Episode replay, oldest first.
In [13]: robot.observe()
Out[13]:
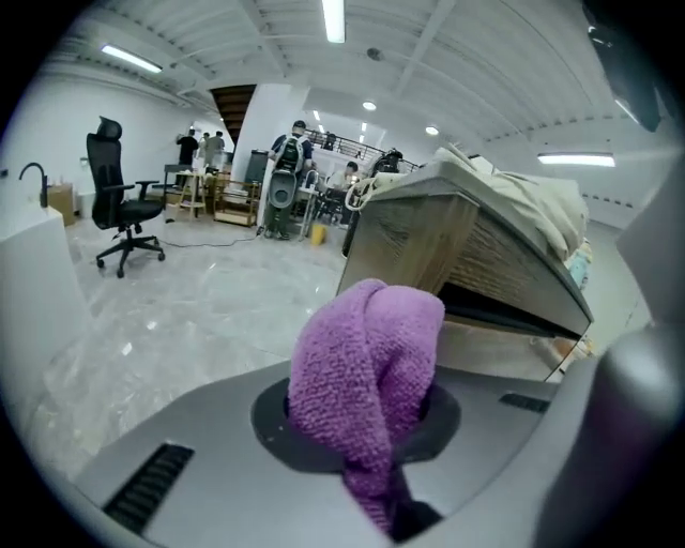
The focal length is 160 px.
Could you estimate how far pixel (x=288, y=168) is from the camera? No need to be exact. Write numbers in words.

One hundred seventy-six centimetres

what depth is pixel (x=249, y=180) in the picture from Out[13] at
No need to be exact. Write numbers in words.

Two hundred forty-nine centimetres

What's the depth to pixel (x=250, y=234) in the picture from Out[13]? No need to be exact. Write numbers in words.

Two hundred one centimetres

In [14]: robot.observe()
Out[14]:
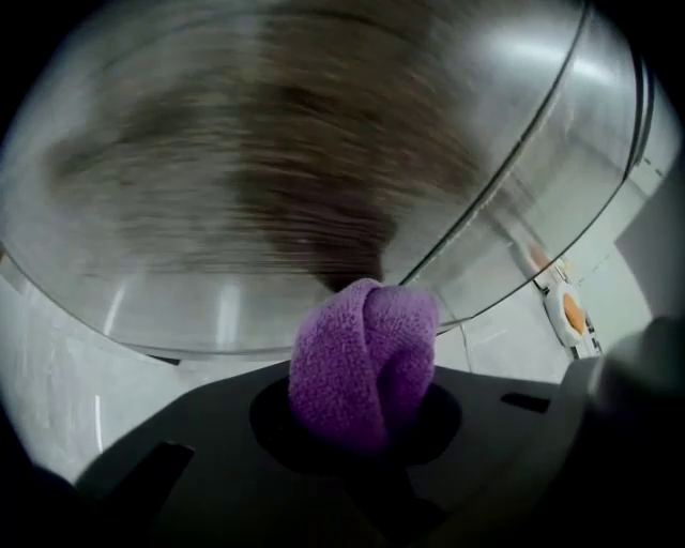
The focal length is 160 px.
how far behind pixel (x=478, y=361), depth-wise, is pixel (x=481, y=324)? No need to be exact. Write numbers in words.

Thirteen centimetres

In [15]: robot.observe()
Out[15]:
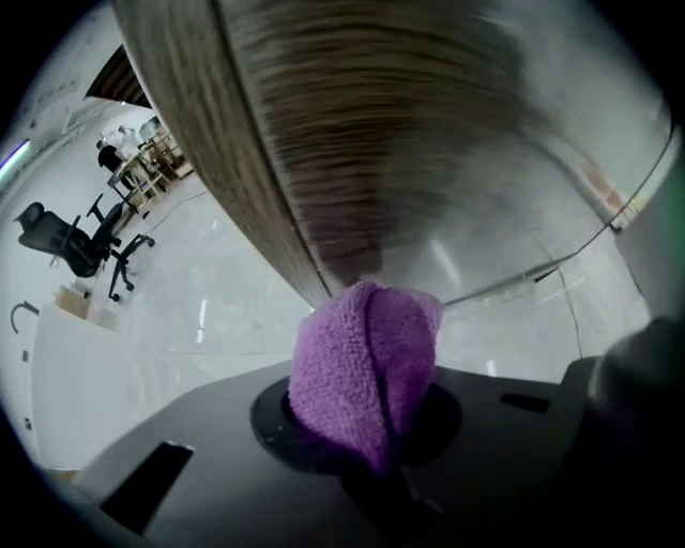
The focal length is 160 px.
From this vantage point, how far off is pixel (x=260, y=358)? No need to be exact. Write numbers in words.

Forty-two centimetres

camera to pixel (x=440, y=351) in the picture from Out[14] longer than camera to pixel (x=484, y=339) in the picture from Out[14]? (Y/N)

N

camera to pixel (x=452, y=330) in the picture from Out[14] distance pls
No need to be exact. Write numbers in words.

Fifty-nine centimetres

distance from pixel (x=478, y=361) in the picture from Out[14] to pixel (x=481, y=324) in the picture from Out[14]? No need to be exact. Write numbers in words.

Twenty-one centimetres

